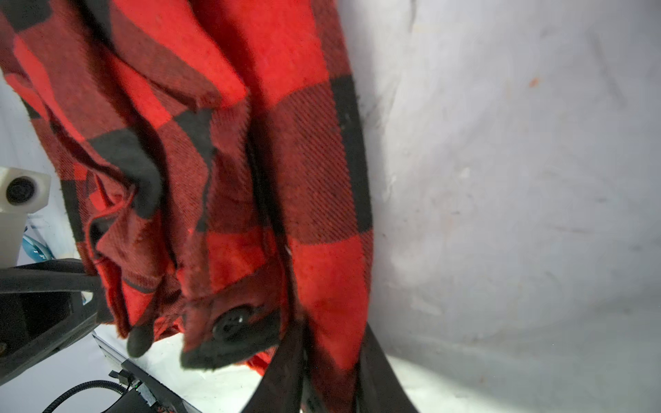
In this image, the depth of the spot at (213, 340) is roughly 3.1 inches.
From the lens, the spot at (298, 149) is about 2.5 inches away.
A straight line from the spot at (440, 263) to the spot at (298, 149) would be 2.1 inches long.
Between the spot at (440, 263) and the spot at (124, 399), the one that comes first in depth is the spot at (440, 263).
